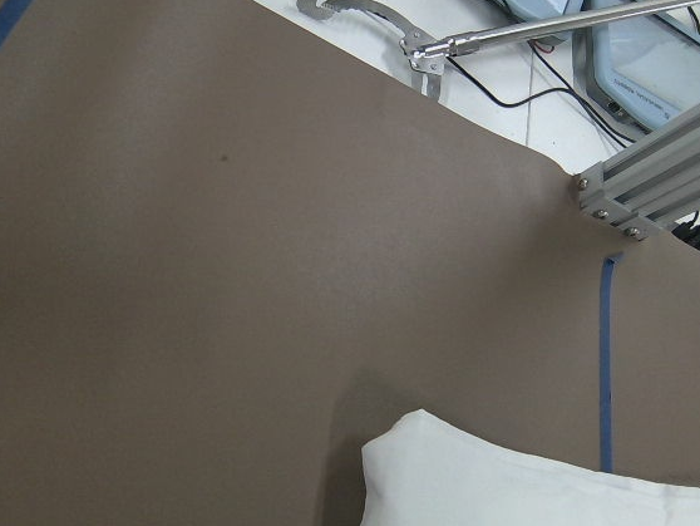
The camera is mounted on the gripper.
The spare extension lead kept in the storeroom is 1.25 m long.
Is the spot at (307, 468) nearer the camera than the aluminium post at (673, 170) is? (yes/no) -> Yes
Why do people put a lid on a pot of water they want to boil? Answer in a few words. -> To trap heat
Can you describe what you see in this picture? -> A mostly bare brown surface with strips of tape on it, a white pillow-like object at the bottom edge, and metal parts and cables over a white floor at the top right.
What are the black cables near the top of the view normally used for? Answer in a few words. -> Carrying power or signals
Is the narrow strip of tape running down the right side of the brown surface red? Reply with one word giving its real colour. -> Blue
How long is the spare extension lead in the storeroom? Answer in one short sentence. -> The spare extension lead is 1.25 m long.
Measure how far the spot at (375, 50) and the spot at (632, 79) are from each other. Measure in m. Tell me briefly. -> 0.347 m or so.
